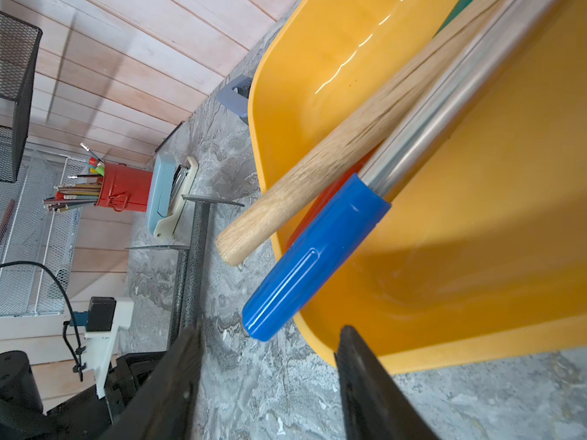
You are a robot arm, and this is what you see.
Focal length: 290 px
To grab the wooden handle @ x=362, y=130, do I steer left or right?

right

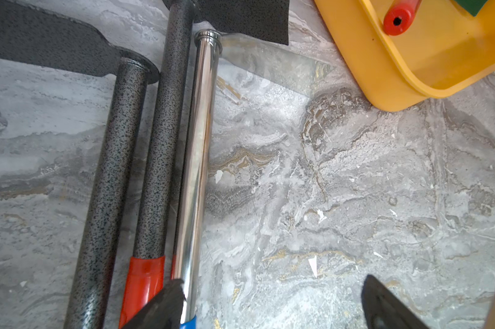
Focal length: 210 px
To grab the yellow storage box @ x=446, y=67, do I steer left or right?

right

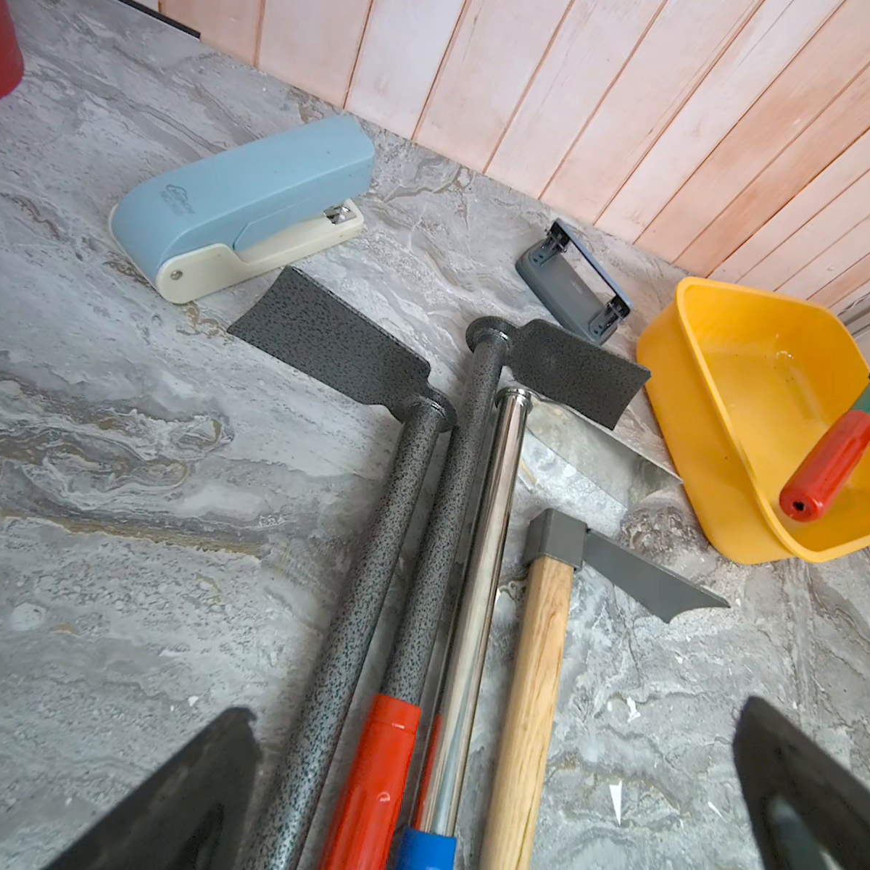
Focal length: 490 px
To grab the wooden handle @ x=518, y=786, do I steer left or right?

right

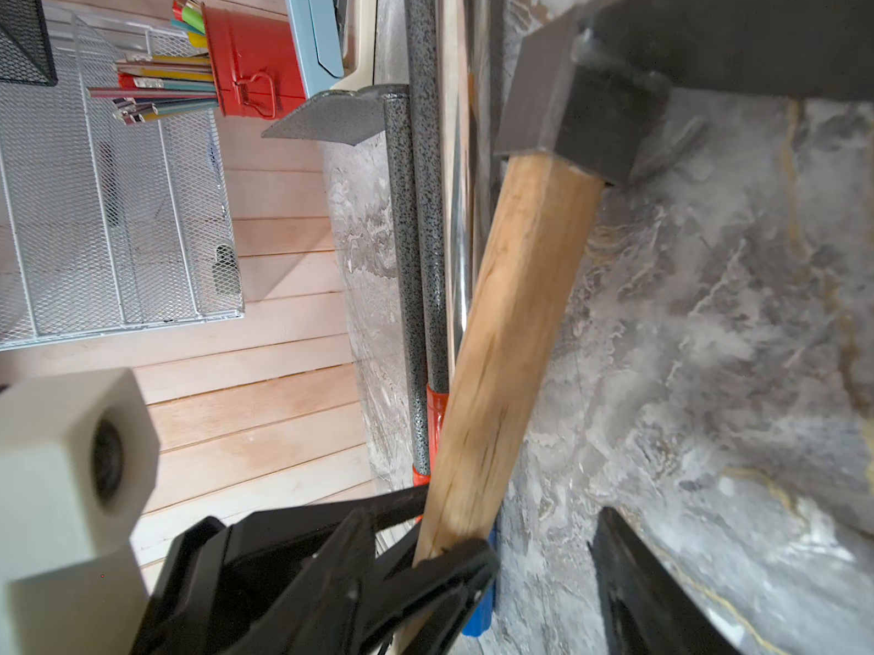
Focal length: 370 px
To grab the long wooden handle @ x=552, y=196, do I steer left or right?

right

